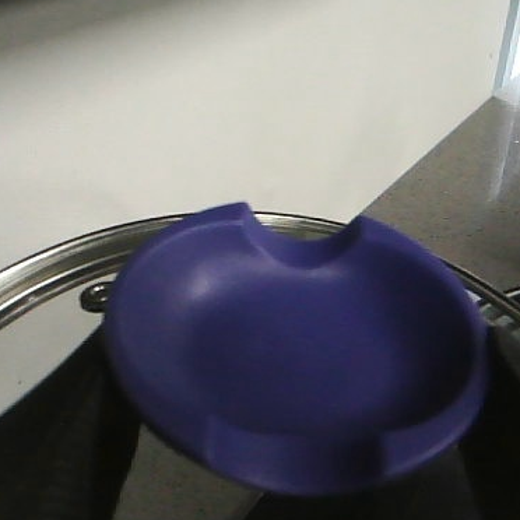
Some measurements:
> Not the length, the width: how wide is the blue bowl located at column 311, row 368? (Unit: mm) Tell me briefly.
The blue bowl located at column 311, row 368: about 56 mm.
